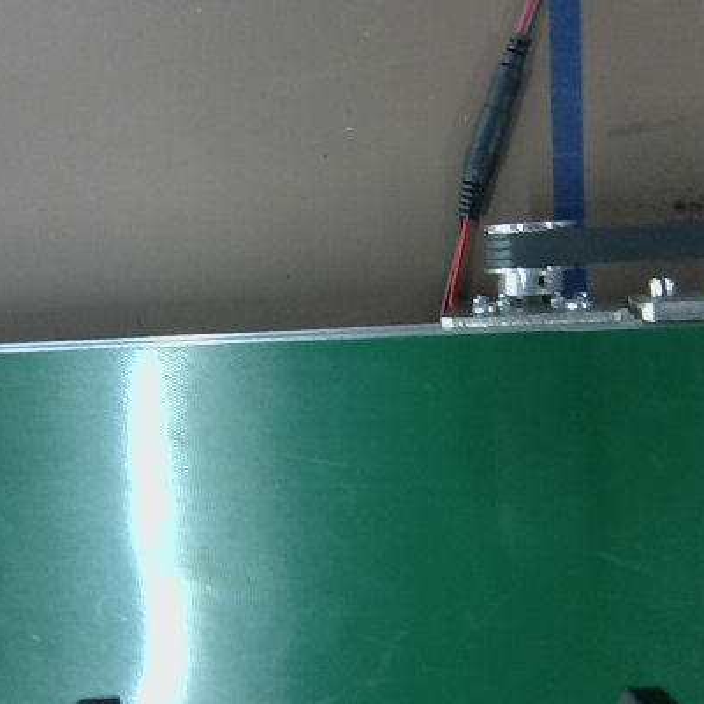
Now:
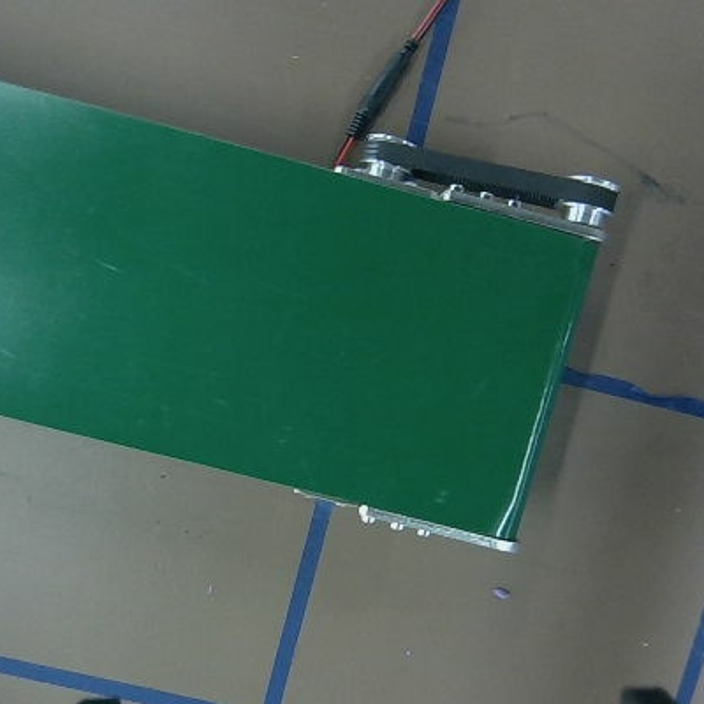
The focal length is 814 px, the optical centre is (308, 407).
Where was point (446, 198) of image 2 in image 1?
[649, 317]
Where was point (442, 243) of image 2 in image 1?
[663, 394]
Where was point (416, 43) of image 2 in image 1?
[525, 37]
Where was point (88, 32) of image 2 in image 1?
[71, 201]
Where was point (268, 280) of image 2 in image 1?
[386, 524]
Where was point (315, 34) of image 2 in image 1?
[367, 83]
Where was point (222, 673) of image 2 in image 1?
out of view
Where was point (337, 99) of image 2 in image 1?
[427, 167]
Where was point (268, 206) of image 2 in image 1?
[353, 415]
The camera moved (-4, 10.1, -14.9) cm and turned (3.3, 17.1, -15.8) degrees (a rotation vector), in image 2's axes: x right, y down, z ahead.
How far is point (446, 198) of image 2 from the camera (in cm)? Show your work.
Match in image 1: (649, 317)
Lens distortion: small
With the camera's turn undone = (649, 317) rotated by (-3.3, -17.1, 15.8) degrees = (395, 426)
Parallax in y = 426 - 198 = 228 px
Pixels from centre = 426 - 407 = 19 px
Depth = (focal length · move down - pixels from centre · move ahead) / parallax = (814 · 10.1 - 19 · (-14.9)) / 228 = (8221.4 - (-283.1)) / 228 = 8504.5 / 228 = 37.3 cm
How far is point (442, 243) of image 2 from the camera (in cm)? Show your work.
Match in image 1: (663, 394)
Lens distortion: small
With the camera's turn undone = (663, 394) rotated by (-3.3, -17.1, 15.8) degrees = (389, 498)
Parallax in y = 498 - 243 = 255 px
Pixels from centre = 498 - 407 = 91 px
Depth = (focal length · move down - pixels from centre · move ahead) / parallax = (814 · 10.1 - 91 · (-14.9)) / 255 = (8221.4 - (-1355.9)) / 255 = 9577.3 / 255 = 37.6 cm
